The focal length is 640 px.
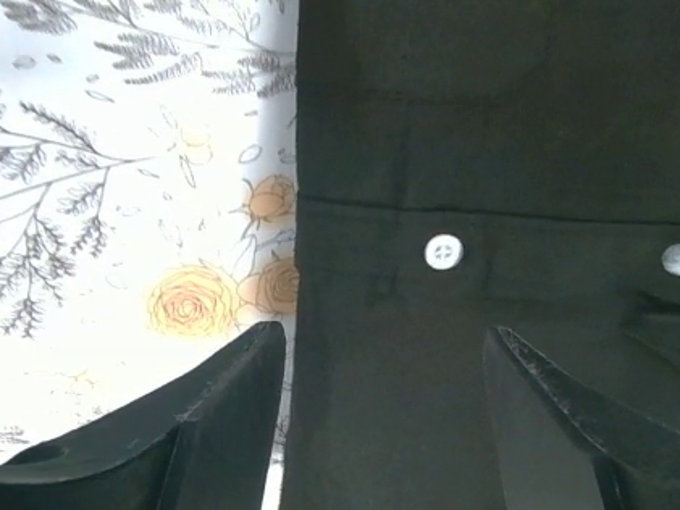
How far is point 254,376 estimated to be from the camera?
12.2 centimetres

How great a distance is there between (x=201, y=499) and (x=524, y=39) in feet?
0.567

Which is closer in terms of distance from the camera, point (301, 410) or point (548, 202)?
point (548, 202)

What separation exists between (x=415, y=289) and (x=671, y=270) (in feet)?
0.302

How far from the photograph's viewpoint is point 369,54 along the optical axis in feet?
0.676

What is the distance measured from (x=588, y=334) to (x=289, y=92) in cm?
14.5

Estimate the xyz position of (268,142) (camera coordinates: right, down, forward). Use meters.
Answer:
(-0.026, -0.042, 0.243)

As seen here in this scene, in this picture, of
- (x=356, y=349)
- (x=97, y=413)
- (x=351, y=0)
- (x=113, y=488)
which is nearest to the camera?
(x=113, y=488)

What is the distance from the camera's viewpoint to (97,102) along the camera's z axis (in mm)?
222

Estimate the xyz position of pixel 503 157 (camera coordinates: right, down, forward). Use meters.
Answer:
(0.056, -0.033, 0.213)

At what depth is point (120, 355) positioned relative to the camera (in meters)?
0.262

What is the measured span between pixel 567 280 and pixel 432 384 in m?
0.066

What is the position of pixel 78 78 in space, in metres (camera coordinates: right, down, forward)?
(-0.087, -0.059, 0.217)

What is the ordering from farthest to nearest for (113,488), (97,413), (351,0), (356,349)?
(97,413), (356,349), (351,0), (113,488)

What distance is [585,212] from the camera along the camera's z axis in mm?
218

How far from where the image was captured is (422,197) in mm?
217

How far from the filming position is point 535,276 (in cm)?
22.5

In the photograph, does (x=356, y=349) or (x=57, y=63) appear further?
(x=356, y=349)

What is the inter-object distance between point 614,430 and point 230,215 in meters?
0.190

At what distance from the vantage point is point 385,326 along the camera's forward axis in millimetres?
237

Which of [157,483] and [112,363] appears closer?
[157,483]

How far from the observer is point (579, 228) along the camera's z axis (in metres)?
0.219

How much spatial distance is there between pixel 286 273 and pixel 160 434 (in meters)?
0.184
